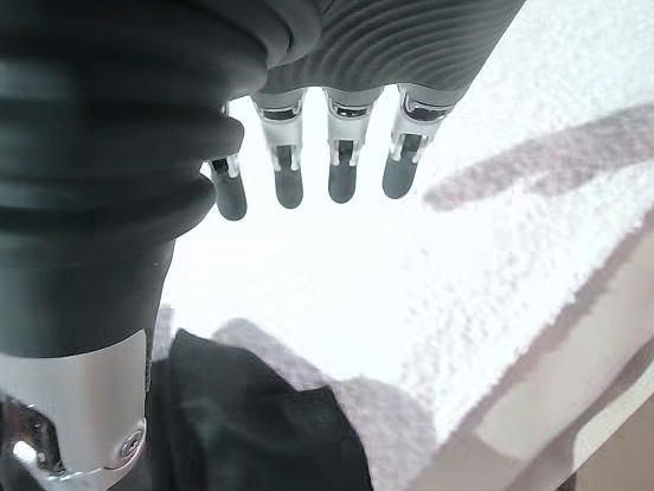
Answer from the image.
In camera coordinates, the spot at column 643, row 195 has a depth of 197 millimetres.
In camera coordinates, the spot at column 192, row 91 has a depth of 55 millimetres.
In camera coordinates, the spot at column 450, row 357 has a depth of 204 millimetres.
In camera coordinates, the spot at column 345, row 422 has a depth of 195 millimetres.
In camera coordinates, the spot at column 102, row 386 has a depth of 58 millimetres.
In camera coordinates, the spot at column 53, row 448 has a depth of 58 millimetres.
